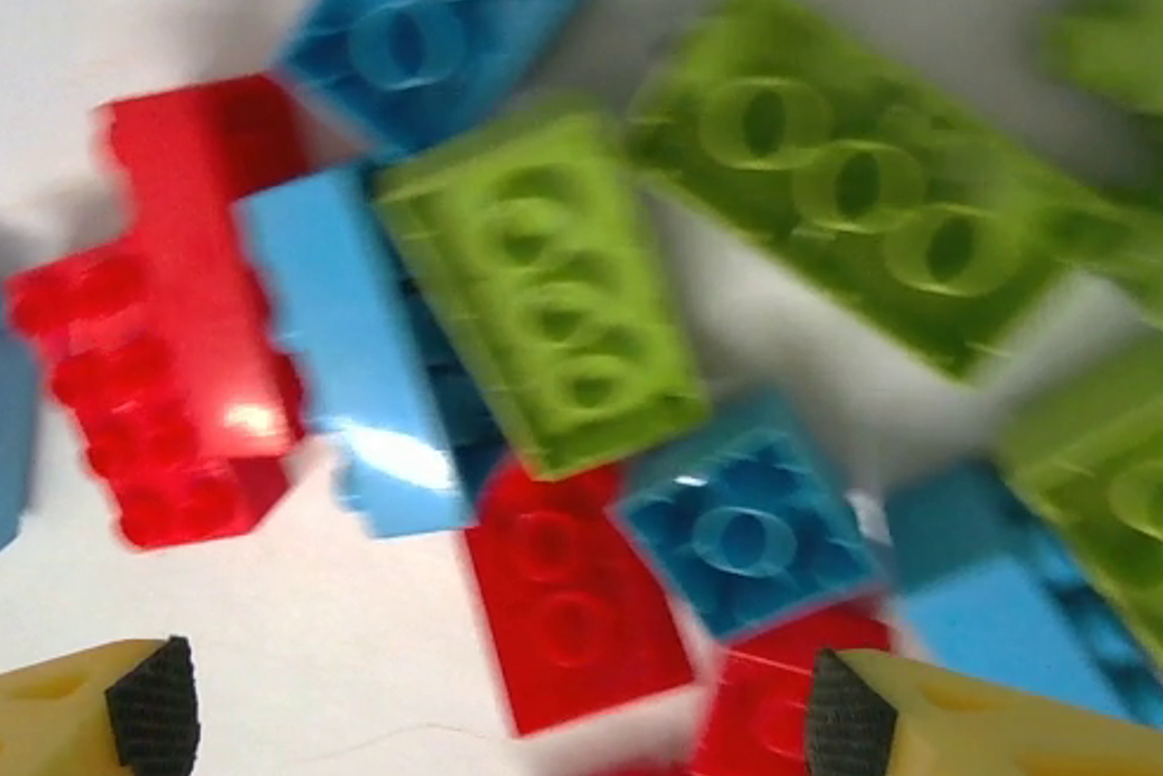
If the camera were centred on the green brick at 517,225 and should pan to centre the light blue brick at 737,510, which pan direction would be an error, left or right?
left

If the picture were rotated 90 degrees to the right, would the light blue brick at 737,510 sit below or above the green brick at 517,225?
below

